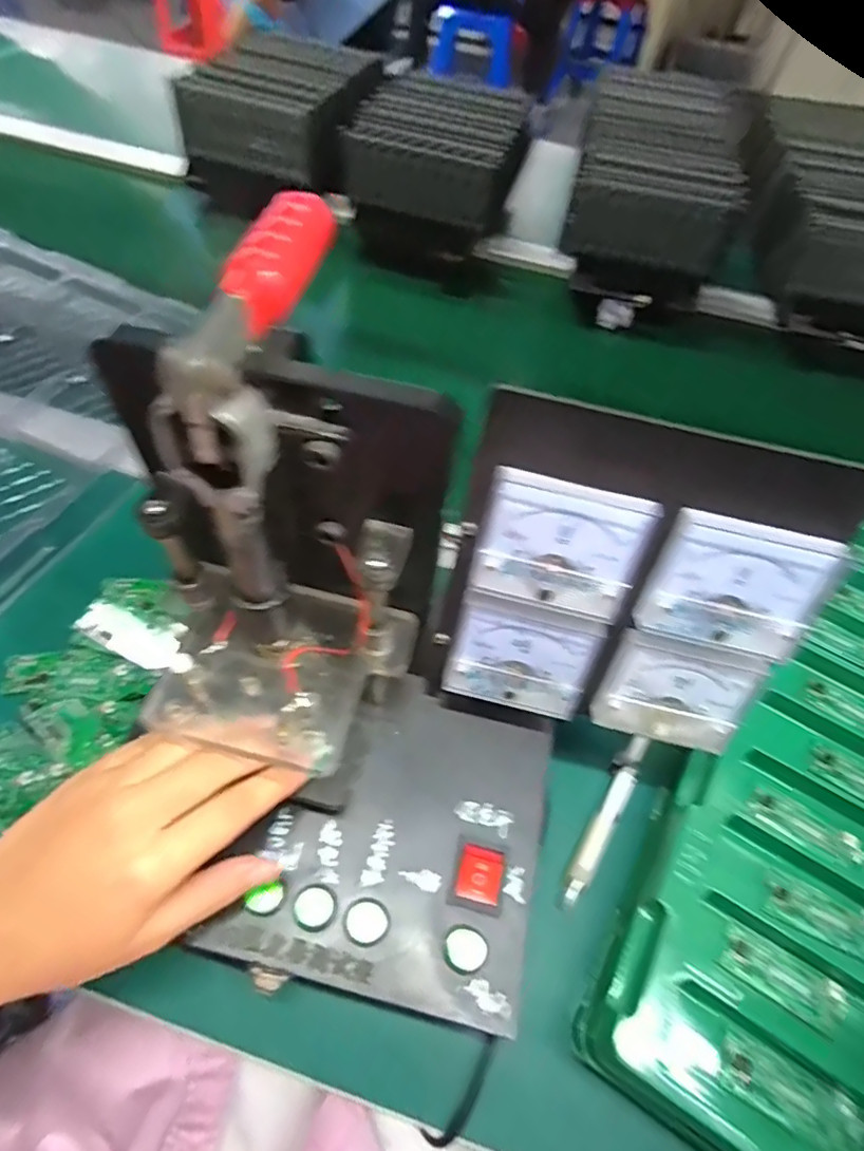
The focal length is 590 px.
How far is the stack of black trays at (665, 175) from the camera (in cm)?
70.7
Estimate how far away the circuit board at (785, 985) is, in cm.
28.0
